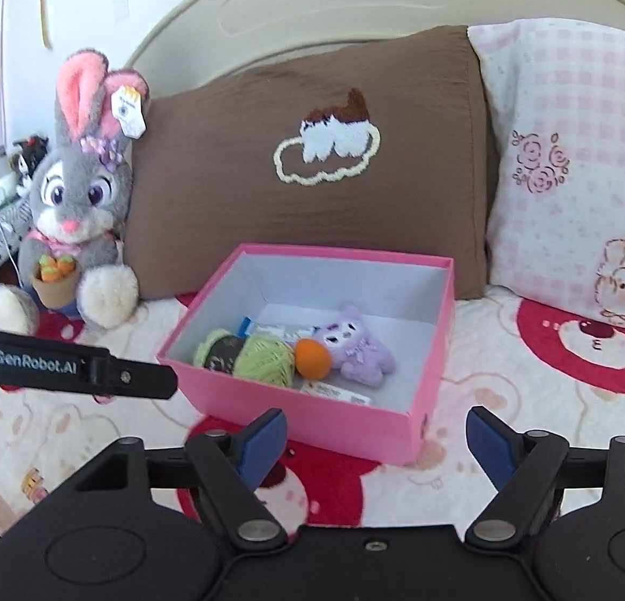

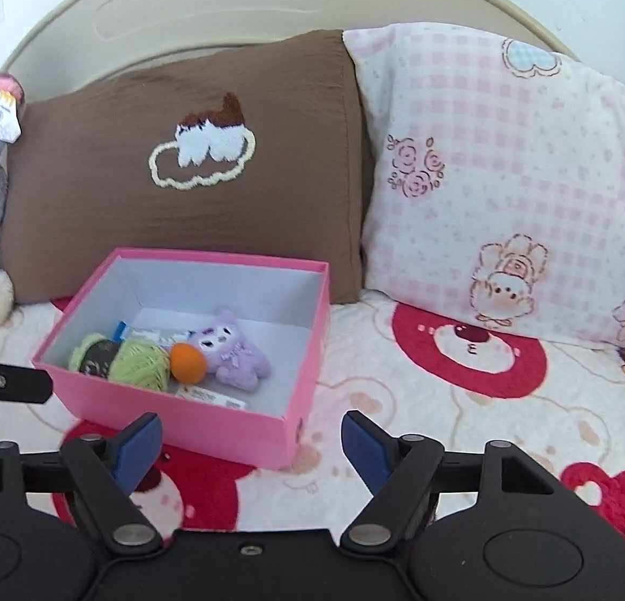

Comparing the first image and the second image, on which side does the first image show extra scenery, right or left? left
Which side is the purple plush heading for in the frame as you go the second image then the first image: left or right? right
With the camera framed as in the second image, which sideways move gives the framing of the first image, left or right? left
